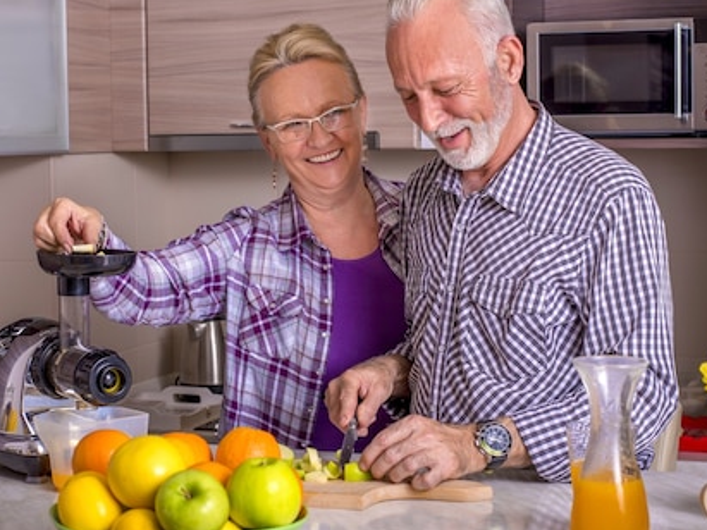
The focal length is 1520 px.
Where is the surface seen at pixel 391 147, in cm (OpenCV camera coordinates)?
(9, -27, 349)

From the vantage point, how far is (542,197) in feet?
7.07

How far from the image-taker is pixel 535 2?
11.8 feet

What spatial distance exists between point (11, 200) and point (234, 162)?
0.66 m

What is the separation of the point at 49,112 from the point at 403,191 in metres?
1.27

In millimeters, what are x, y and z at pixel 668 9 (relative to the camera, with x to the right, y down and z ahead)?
(743, -603, 3601)

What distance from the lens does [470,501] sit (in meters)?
1.88

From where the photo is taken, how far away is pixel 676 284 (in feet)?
12.0

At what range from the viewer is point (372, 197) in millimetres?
2536

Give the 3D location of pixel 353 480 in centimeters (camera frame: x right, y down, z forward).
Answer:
(0, 27, 193)

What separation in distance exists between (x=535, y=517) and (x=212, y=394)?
6.54ft

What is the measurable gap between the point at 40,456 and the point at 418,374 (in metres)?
0.57

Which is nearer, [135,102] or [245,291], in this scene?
[245,291]

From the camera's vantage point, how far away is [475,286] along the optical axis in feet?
7.19

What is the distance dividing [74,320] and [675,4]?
201cm

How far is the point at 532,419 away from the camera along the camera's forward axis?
77.3 inches

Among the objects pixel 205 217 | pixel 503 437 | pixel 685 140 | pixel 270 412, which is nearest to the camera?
pixel 503 437

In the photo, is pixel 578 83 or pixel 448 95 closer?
pixel 448 95

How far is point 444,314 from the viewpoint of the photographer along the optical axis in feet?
7.29

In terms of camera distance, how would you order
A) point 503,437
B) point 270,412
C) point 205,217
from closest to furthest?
point 503,437
point 270,412
point 205,217

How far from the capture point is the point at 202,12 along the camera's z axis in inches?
143

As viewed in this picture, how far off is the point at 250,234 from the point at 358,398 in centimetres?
46

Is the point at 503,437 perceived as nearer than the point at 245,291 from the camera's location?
Yes
